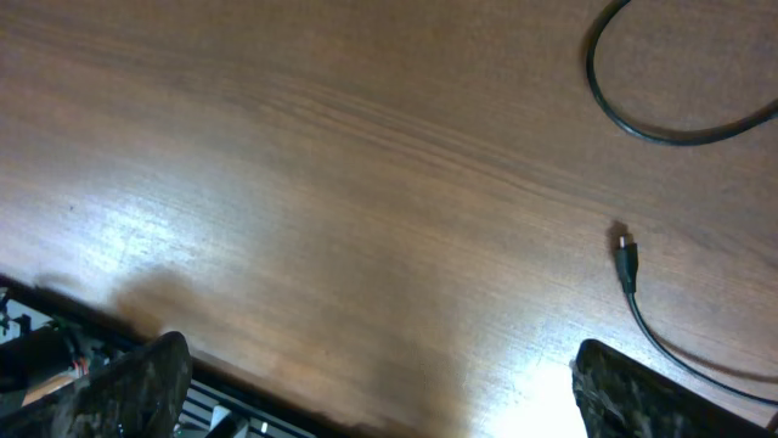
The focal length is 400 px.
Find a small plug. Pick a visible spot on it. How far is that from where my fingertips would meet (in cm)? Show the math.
Where the fingertips would meet: at (385, 362), depth ~ 9.5 cm
Small plug: at (625, 254), depth ~ 33.9 cm
Ahead = object depth - fingertip depth = 33.9 - 9.5 = 24.4 cm
Right of the fingertips ~ 20.7 cm
Down from the fingertips ~ -0.2 cm
Straight-line distance = sqrt(ahead**2 + right**2 + down**2) = sqrt(24.4**2 + 20.7**2 + (-0.2)**2) = 32.0 cm
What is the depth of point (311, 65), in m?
0.383
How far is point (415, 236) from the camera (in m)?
0.388
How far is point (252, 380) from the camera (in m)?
0.468
